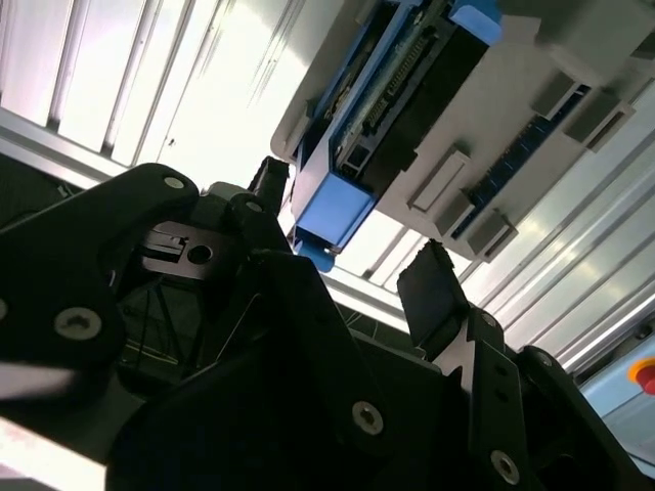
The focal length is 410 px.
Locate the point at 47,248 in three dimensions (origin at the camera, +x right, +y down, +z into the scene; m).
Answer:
(-0.046, 0.001, 0.067)

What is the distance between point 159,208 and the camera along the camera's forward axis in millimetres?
89

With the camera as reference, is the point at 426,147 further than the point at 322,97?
Yes

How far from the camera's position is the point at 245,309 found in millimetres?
93

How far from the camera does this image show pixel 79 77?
0.925 ft

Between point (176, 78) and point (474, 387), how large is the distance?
28.3cm

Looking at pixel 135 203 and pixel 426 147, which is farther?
pixel 426 147

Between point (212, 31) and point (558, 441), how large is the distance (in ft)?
0.94

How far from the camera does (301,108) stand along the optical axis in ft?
0.96

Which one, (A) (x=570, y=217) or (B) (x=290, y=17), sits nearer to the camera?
(B) (x=290, y=17)

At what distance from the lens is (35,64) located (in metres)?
0.28

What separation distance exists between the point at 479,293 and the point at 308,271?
0.34 meters

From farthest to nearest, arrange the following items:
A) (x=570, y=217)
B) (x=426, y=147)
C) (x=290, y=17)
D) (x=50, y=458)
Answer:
(x=570, y=217)
(x=426, y=147)
(x=290, y=17)
(x=50, y=458)

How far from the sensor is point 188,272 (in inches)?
3.95

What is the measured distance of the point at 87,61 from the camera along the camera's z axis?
0.908ft

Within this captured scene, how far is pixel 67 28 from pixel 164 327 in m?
1.24

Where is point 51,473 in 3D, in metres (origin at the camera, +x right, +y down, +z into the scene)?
(-0.037, 0.031, 0.054)

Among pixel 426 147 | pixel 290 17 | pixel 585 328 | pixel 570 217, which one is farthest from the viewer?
pixel 585 328

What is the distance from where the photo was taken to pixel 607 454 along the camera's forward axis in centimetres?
8.8

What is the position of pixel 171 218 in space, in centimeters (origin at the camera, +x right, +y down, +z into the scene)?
(-3.6, -0.6, 9.4)

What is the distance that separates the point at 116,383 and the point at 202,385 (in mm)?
13

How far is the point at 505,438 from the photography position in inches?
2.90

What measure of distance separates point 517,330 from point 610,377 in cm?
10.4
